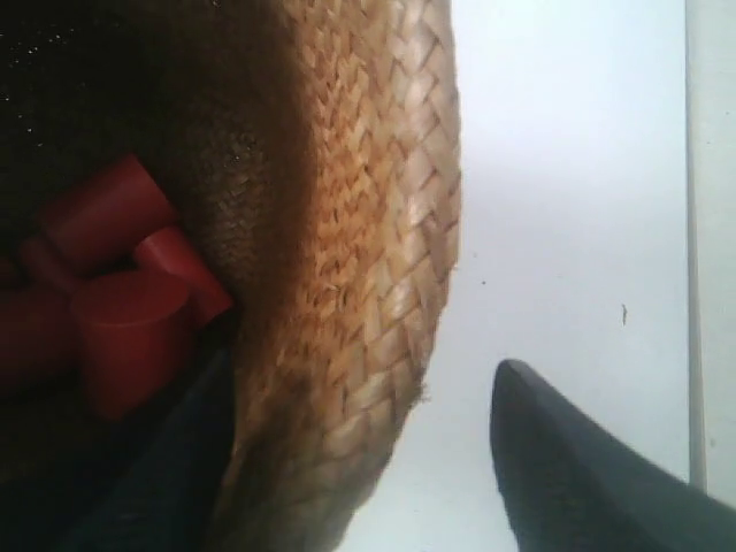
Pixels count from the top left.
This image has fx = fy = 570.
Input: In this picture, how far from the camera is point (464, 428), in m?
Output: 0.342 m.
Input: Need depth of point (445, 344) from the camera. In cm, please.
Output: 35.1 cm.
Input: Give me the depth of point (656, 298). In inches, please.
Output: 15.4 in.
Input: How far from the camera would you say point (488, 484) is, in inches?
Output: 13.3 in.
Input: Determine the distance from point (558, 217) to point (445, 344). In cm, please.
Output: 12.1 cm.
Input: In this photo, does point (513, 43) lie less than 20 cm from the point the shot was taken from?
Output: No.
